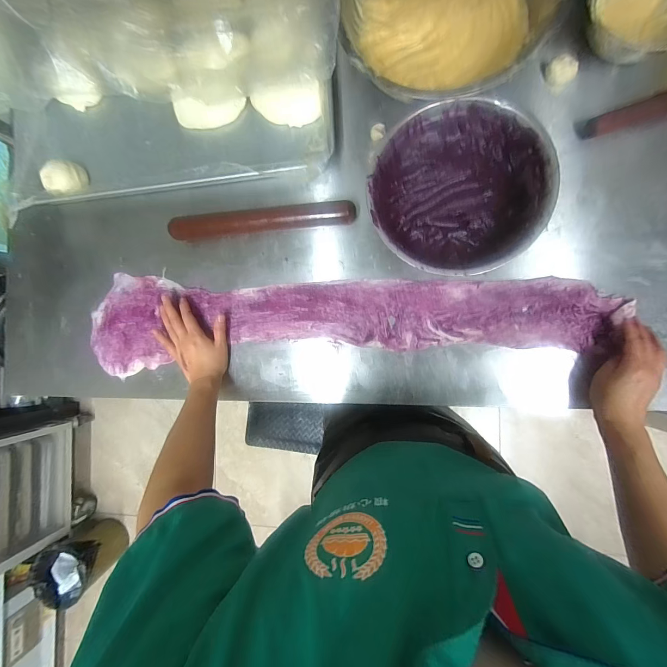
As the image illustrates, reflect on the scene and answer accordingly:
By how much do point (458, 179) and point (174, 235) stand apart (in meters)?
0.496

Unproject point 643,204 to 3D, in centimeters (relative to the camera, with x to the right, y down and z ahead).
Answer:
(45.8, -19.0, 48.5)

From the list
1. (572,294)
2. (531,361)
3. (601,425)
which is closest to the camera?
(601,425)

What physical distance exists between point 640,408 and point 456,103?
0.486 meters

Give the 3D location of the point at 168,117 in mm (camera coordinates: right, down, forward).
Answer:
(-301, -394, 599)

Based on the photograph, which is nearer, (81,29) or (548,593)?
(548,593)

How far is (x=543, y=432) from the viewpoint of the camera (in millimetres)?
1269

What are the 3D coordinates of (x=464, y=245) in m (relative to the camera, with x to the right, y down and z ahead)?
(0.205, -0.137, 0.512)

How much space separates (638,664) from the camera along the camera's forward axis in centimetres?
16.1

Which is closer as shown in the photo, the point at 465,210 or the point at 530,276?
the point at 465,210

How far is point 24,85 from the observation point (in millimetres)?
598

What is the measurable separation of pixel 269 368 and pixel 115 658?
0.415 metres

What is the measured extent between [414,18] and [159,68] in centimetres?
43.5

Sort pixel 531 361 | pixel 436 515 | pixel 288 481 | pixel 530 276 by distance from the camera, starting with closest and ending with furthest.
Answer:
1. pixel 436 515
2. pixel 530 276
3. pixel 531 361
4. pixel 288 481

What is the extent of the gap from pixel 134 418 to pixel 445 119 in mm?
1811

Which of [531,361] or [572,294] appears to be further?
[531,361]

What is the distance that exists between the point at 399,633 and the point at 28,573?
7.014ft

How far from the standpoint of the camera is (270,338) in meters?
0.574

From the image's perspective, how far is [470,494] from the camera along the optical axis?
26.9cm

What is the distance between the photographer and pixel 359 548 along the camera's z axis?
0.218 m

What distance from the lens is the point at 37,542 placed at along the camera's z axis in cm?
139.7

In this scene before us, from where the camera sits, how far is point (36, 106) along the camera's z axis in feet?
2.073

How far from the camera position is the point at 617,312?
1.581 ft
